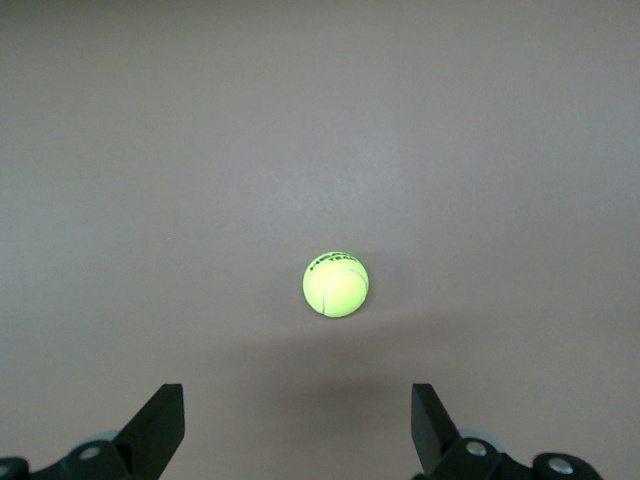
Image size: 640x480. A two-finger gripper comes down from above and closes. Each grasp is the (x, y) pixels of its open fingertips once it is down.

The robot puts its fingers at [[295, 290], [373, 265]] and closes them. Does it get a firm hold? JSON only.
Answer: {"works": true}

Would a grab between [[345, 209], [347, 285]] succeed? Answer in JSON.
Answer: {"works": false, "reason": "finger_hits_object"}

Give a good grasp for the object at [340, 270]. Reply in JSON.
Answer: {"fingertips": [[295, 276], [376, 290]]}

